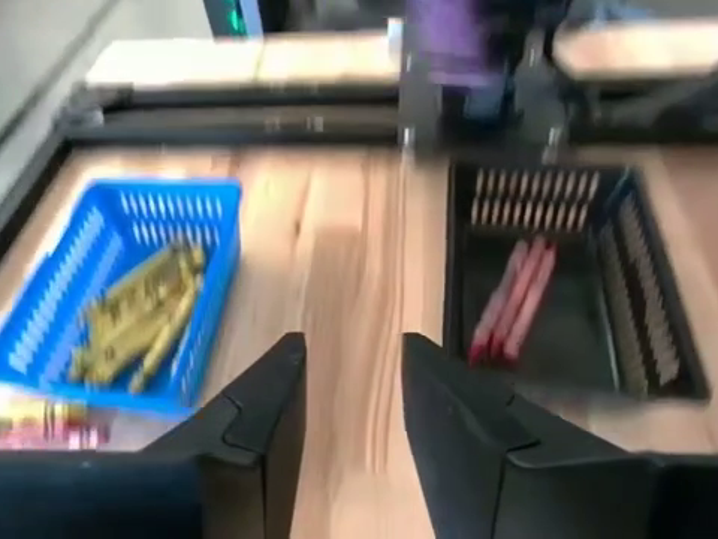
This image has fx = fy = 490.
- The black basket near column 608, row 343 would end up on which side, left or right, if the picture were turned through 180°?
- Left.
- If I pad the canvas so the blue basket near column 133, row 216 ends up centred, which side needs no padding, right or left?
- Right.
